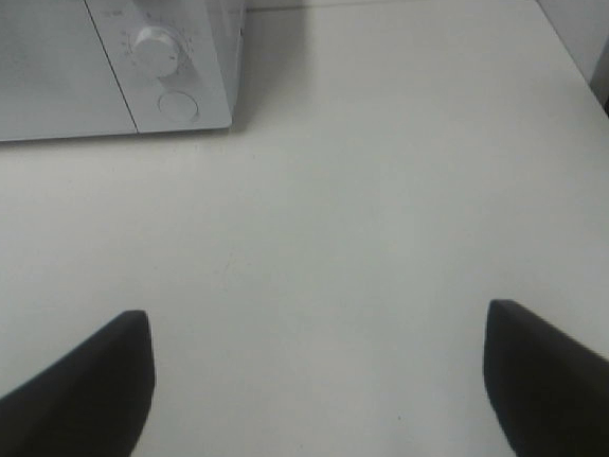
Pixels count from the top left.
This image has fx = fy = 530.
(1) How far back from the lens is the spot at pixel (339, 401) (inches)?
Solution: 14.1 in
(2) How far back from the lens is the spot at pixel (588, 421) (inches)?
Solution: 3.2 in
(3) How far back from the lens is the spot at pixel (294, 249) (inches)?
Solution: 17.1 in
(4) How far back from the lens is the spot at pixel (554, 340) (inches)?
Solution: 3.9 in
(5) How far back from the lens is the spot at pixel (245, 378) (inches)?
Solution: 14.6 in
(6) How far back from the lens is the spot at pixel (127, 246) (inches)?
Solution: 17.5 in
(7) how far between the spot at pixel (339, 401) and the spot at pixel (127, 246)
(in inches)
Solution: 8.5 in
